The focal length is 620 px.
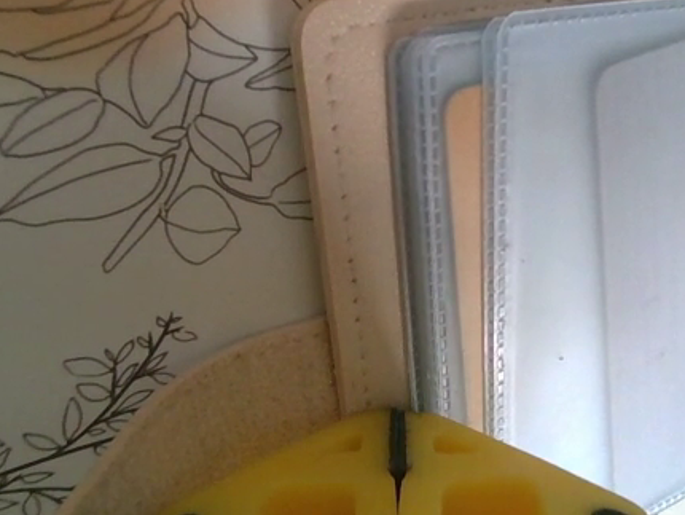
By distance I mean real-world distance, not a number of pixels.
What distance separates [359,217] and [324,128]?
0.041ft

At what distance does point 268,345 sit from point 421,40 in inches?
1.72

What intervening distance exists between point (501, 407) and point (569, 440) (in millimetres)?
18

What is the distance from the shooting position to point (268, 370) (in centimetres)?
8.6

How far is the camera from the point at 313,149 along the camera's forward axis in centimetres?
7.4

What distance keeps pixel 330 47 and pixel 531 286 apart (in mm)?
44

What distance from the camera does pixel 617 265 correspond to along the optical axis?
92 mm

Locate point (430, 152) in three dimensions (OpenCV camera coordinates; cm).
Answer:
(1.1, -1.3, 7.5)

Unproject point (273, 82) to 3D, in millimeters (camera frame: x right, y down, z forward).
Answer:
(-8, -21, 73)

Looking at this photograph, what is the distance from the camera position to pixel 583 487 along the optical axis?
0.222ft

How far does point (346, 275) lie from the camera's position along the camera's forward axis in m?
0.08

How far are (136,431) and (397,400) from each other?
35 mm

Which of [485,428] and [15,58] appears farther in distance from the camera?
[485,428]

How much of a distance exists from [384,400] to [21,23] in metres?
0.07

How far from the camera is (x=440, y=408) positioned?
0.299 feet

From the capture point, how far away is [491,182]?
79 mm

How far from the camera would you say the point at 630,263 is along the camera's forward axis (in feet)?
0.31

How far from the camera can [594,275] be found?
0.300 feet

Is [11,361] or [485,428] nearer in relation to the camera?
[11,361]

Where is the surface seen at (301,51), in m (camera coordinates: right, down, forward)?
(-0.005, -0.023, 0.070)

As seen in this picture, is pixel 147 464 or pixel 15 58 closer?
pixel 15 58
